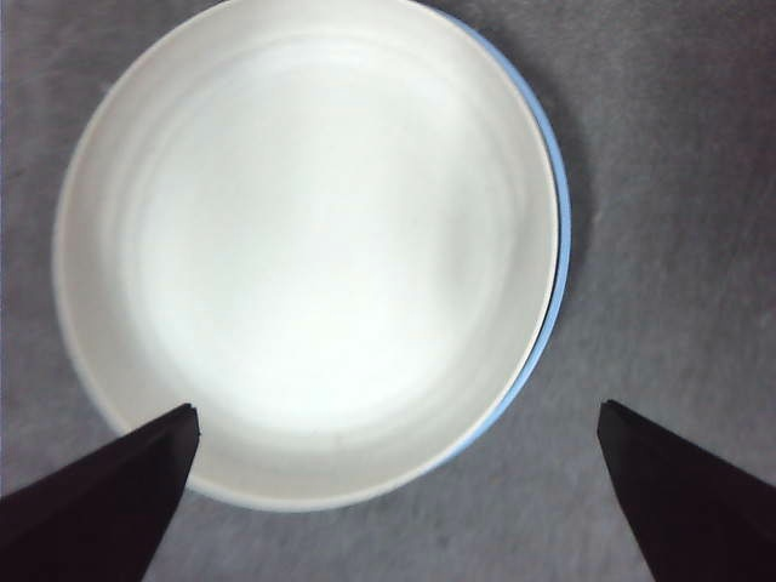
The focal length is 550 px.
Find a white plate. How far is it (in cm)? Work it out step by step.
Location: (311, 249)
Edges: (52, 255), (569, 255)
Size in the image = 569 - 52 = 517 px
Physical size ≈ 22.5 cm
Depth = focal length * physical size / size in the image = 550 * 22.5 / 517 = 23.9 cm
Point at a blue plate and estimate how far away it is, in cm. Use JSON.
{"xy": [565, 244], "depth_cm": 20.1}
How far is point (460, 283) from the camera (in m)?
0.230
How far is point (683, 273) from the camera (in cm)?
21.2
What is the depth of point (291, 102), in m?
0.249
